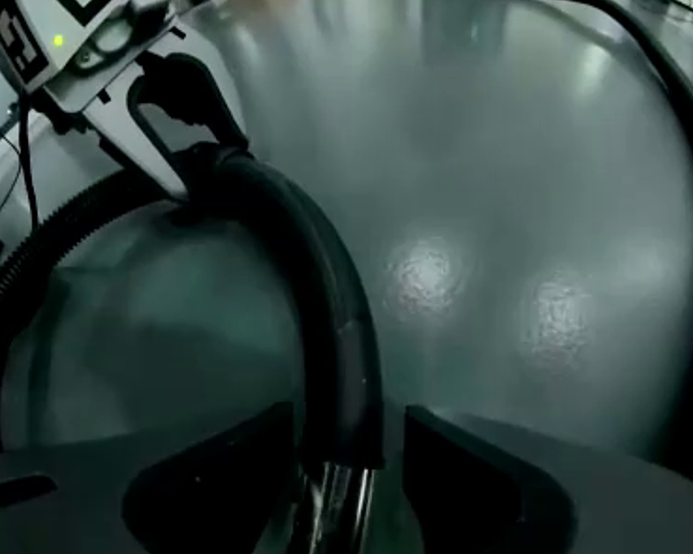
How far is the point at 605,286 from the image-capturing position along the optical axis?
0.151m

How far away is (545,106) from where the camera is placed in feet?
0.805

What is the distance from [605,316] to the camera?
143 mm

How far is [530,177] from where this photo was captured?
20.2 centimetres

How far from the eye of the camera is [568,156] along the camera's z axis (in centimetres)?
20.8

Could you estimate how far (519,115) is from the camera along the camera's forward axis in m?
0.242
